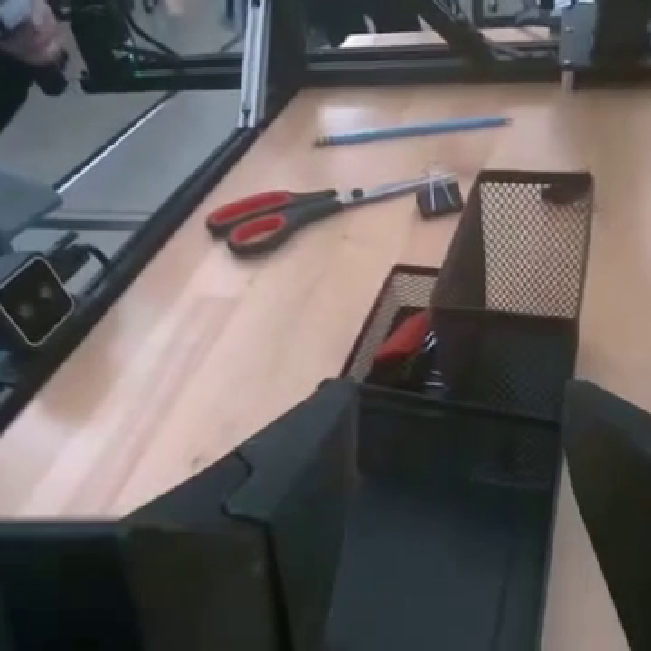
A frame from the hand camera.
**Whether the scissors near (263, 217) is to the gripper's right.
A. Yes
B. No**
B. No

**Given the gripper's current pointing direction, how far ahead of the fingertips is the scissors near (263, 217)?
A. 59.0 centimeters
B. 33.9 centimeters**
B. 33.9 centimeters

